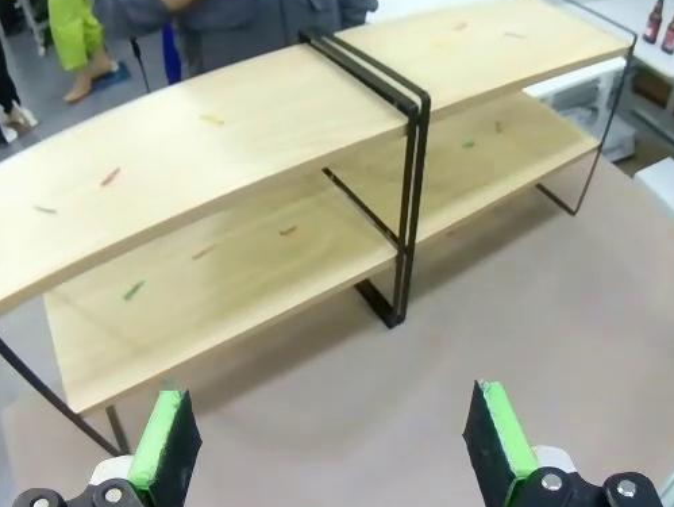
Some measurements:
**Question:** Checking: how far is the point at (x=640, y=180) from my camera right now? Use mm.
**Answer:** roughly 1468 millimetres

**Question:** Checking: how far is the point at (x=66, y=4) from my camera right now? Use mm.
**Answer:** roughly 2370 millimetres

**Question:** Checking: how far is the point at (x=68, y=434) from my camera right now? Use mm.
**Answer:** roughly 569 millimetres

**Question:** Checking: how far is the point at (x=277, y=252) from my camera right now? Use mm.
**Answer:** roughly 562 millimetres

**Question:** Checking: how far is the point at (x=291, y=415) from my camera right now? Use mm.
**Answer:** roughly 595 millimetres

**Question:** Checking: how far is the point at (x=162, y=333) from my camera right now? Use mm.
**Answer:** roughly 491 millimetres

